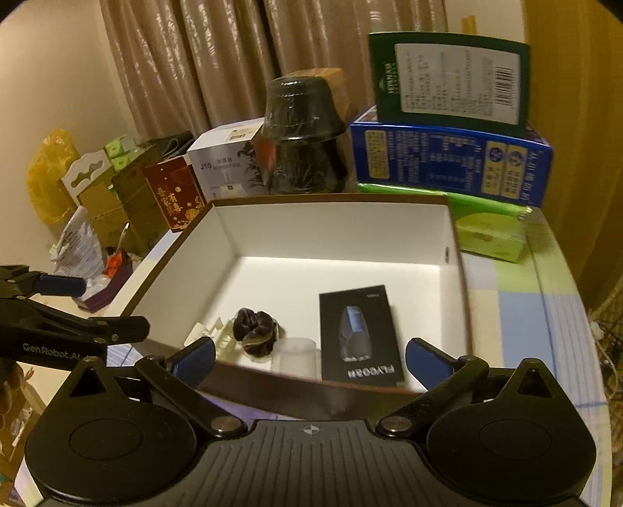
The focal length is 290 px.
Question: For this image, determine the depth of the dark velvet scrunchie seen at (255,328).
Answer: about 13.5 inches

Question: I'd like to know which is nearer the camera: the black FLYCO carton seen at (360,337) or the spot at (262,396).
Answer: the spot at (262,396)

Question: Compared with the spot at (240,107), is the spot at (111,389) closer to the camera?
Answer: yes

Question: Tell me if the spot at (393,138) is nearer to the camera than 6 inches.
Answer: no

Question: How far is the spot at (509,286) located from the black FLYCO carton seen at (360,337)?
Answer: about 9.5 inches

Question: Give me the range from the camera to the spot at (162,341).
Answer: about 13.0 inches

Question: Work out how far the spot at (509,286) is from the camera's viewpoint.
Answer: about 13.5 inches

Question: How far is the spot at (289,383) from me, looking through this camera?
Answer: about 7.9 inches

